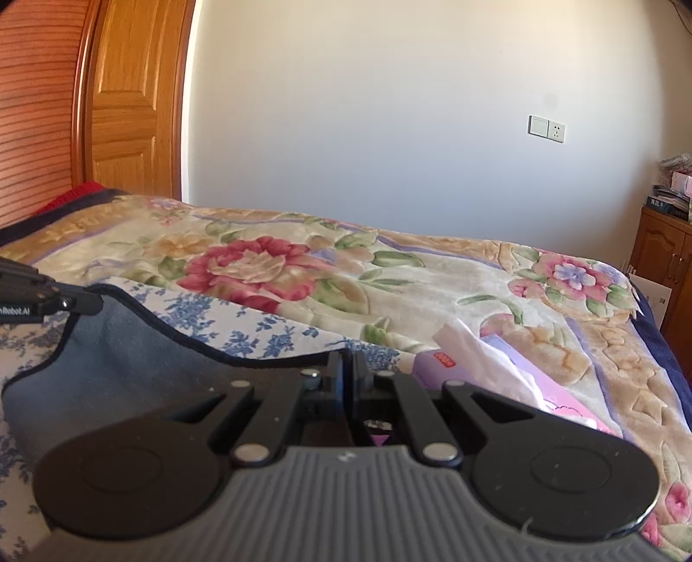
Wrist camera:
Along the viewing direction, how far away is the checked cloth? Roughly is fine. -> not in this picture
Is the surface at column 180, row 214 nearer to the point the photo was taken from than the pink tissue box? -> no
